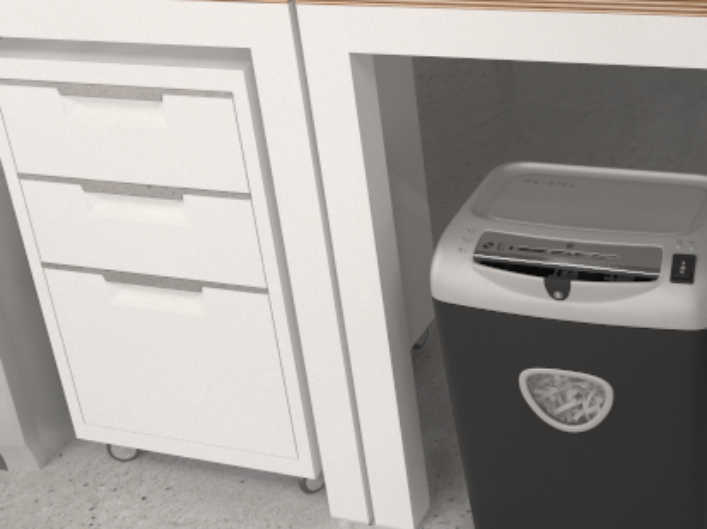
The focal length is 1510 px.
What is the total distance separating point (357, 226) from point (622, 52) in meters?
0.40

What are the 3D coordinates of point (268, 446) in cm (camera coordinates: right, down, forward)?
(-11, 25, 203)

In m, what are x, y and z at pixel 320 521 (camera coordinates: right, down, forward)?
(-0.05, 0.35, 2.04)

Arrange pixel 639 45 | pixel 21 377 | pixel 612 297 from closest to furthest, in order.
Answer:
pixel 639 45, pixel 612 297, pixel 21 377

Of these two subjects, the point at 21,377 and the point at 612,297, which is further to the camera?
the point at 21,377

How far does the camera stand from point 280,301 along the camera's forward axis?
1896mm

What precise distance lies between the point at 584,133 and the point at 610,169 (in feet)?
4.03

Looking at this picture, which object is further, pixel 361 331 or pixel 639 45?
pixel 361 331

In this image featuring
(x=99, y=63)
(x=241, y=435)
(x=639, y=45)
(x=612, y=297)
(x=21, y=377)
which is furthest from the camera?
(x=21, y=377)

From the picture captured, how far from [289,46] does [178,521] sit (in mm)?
730

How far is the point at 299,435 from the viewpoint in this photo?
2000mm

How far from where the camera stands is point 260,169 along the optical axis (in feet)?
5.94

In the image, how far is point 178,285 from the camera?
1957mm

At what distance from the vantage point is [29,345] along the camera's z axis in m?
2.19

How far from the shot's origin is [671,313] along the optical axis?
1627 millimetres

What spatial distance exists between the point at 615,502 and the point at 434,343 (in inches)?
26.1

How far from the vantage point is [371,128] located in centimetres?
175

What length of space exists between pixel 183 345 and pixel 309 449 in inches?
8.6

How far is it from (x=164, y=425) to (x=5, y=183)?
15.8 inches

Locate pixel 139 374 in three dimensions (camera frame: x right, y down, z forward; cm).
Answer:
(-29, 15, 207)

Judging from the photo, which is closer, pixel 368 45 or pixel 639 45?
pixel 639 45

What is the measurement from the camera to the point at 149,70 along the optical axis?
1.81m

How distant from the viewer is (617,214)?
1732mm
